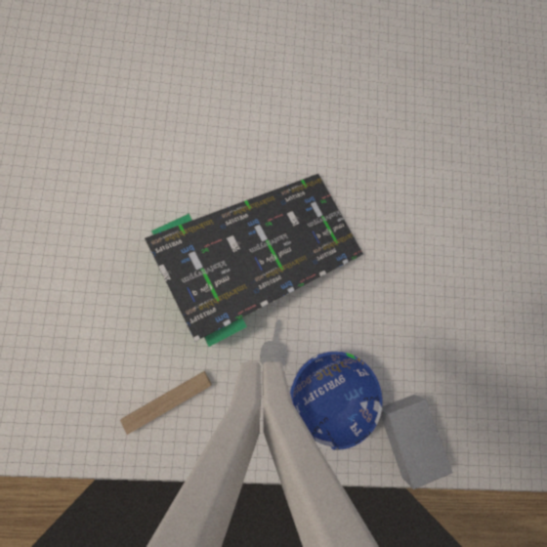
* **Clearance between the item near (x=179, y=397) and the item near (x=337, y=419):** 7.8 cm
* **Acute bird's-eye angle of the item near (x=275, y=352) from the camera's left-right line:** 80 degrees
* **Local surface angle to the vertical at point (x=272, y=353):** 90 degrees
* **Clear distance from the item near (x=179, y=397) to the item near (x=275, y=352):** 5.4 cm
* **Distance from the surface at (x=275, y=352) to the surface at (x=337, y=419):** 9.1 cm
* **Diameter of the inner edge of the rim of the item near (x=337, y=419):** 8.3 cm
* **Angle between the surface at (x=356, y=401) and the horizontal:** 41 degrees
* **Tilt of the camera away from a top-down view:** 10 degrees
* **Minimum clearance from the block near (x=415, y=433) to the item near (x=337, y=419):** 1.2 cm
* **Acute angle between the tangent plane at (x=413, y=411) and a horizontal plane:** 1 degree
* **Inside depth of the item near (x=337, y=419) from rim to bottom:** 3.0 cm
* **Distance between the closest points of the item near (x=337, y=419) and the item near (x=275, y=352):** 2.0 cm
